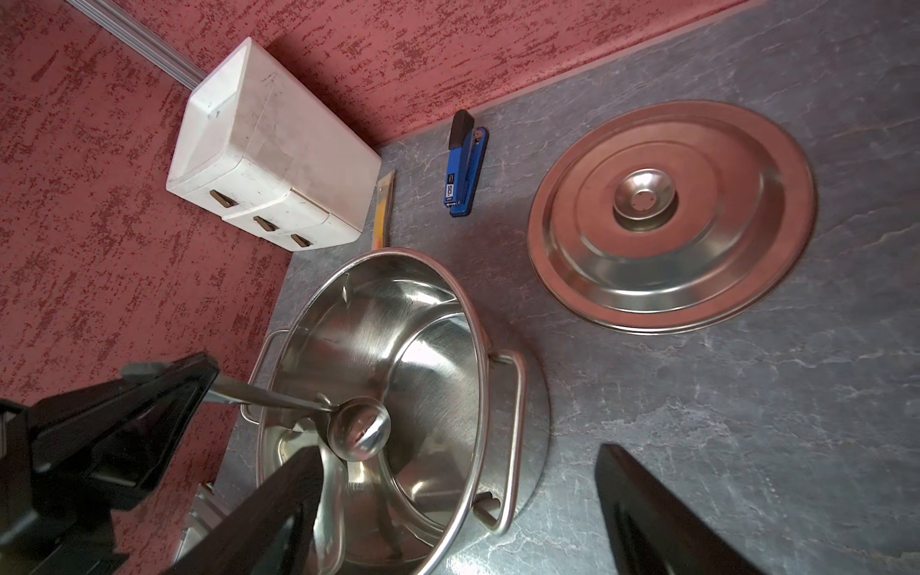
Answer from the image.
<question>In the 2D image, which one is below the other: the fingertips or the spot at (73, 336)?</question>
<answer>the fingertips</answer>
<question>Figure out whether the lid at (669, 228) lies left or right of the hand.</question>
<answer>right</answer>
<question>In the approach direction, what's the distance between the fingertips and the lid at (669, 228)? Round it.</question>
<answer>roughly 25 centimeters</answer>
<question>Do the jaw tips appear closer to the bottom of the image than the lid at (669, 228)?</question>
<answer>yes</answer>
